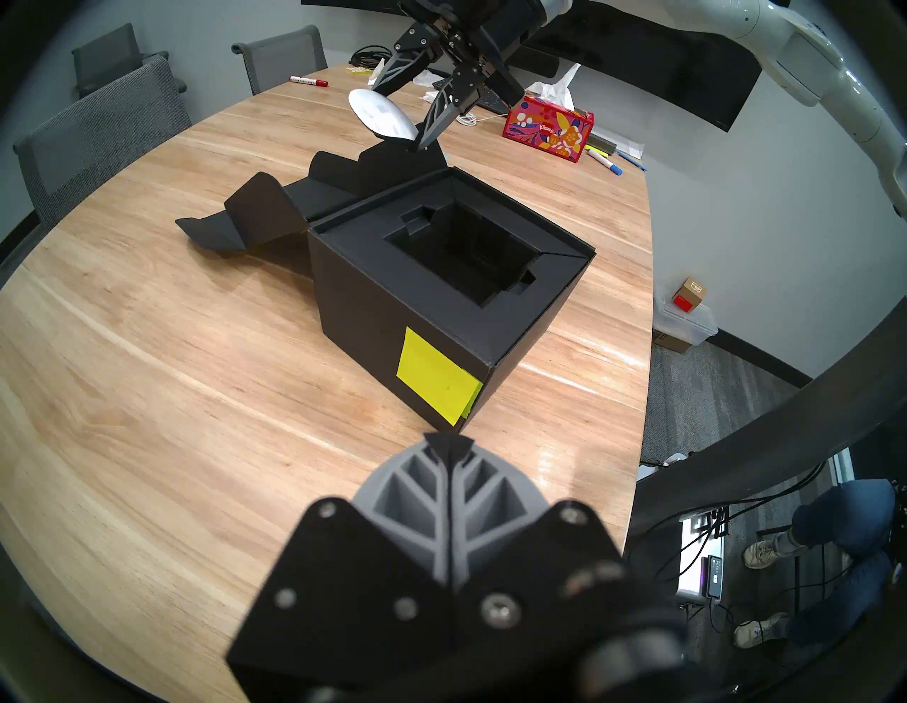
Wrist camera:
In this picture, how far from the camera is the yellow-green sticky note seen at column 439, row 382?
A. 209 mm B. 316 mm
B
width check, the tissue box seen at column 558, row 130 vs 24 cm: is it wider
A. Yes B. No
B
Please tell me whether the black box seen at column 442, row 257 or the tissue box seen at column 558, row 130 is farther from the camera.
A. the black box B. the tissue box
B
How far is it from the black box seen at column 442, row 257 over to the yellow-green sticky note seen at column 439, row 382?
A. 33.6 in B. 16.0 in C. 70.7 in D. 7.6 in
D
